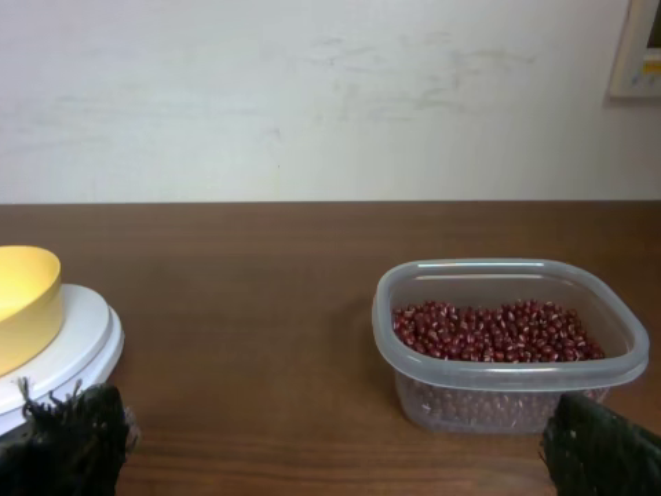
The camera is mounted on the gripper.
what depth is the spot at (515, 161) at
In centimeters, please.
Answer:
The depth is 59.2 centimeters.
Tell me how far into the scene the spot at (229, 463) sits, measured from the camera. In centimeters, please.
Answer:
I'd say 27.7 centimeters.
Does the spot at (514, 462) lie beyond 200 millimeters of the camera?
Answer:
yes
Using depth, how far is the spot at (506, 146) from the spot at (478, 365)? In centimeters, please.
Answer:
They're about 42.4 centimeters apart.
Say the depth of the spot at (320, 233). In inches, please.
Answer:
Close to 21.5 inches.
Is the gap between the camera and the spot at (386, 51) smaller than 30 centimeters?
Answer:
no
